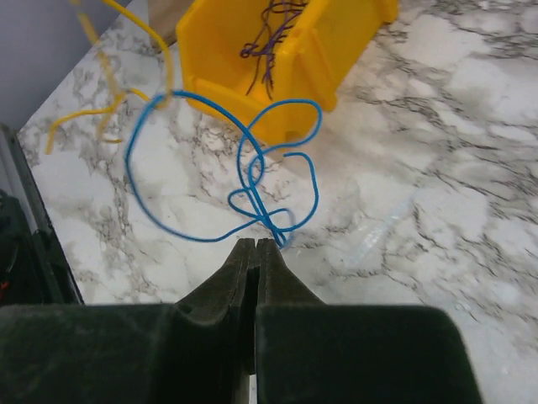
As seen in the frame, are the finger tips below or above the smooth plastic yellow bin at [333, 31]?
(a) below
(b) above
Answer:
(a) below
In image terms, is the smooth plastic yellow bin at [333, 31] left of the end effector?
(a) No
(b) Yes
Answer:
(a) No
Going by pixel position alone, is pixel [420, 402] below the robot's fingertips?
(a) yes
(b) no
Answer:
(a) yes
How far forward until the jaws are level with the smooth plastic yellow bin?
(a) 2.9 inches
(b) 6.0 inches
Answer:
(b) 6.0 inches
